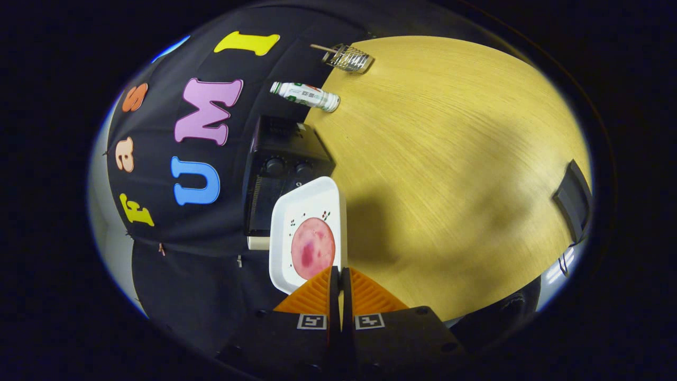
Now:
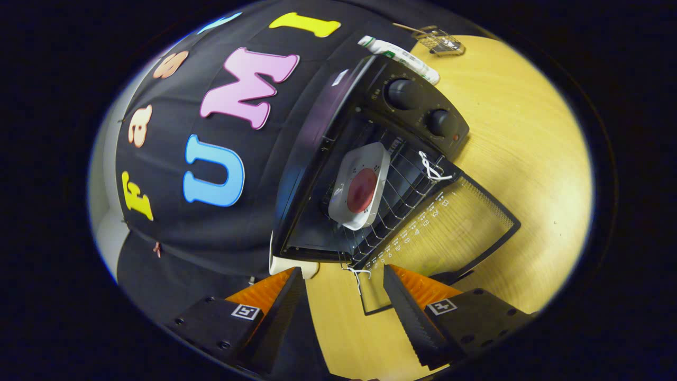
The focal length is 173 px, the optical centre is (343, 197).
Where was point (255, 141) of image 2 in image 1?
[222, 153]
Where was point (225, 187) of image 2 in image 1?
[207, 190]
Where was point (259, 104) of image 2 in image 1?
[219, 126]
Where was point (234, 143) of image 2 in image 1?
[207, 158]
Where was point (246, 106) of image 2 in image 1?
[209, 129]
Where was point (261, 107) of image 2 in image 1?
[221, 129]
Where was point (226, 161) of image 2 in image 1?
[204, 171]
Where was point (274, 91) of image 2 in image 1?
[228, 114]
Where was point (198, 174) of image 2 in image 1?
[184, 184]
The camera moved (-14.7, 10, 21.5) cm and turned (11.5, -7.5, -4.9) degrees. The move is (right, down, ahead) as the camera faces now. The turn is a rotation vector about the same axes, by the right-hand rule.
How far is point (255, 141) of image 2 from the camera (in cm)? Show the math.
Match in image 1: (222, 153)
Lens distortion: too large to triangulate
Estimated depth ≈ 55.9 cm
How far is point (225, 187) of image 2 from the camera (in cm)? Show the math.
Match in image 1: (207, 190)
Lens distortion: too large to triangulate
Estimated depth ≈ 61.0 cm
